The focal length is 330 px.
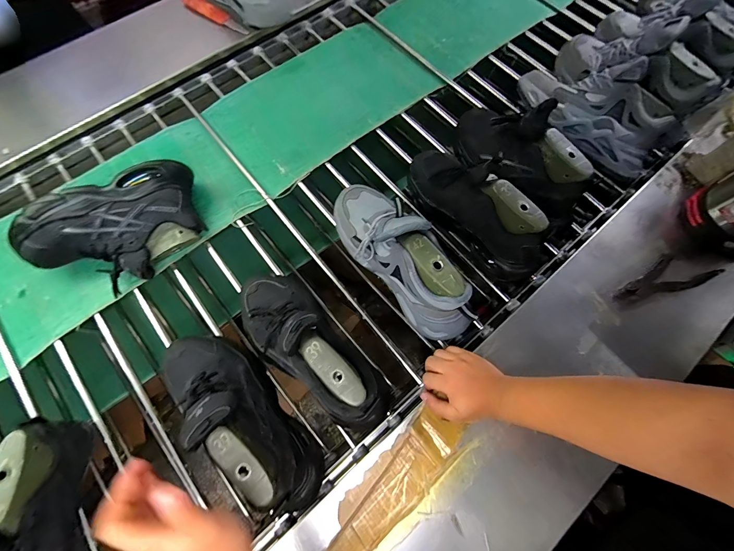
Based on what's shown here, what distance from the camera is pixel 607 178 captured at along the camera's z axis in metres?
0.677

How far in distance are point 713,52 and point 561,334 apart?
0.703 m

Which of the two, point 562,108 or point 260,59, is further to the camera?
point 260,59

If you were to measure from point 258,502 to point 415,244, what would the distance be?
1.171ft

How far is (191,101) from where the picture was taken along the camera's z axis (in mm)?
738

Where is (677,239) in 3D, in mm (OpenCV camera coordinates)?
(558, -65, 595)

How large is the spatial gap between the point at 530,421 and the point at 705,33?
0.864m

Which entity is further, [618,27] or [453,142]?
[618,27]

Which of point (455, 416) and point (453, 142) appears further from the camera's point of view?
point (453, 142)

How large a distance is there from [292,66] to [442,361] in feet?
2.388

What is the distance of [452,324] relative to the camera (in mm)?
508

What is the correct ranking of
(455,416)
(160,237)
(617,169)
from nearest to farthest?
(455,416), (160,237), (617,169)

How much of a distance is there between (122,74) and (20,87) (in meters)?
0.204

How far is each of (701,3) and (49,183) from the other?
134.0 cm

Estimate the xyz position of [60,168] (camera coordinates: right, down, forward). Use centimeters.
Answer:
(-62.4, -21.8, 67.4)

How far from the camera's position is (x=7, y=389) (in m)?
0.532

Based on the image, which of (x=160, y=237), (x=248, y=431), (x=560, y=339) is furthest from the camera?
(x=160, y=237)

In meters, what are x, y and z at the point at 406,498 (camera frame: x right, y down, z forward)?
(0.054, 0.300, 0.447)

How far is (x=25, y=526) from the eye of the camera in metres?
0.390

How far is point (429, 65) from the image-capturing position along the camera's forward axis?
2.593 feet

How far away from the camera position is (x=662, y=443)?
0.284 m

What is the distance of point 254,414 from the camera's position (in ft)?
1.414

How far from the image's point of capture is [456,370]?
0.466m
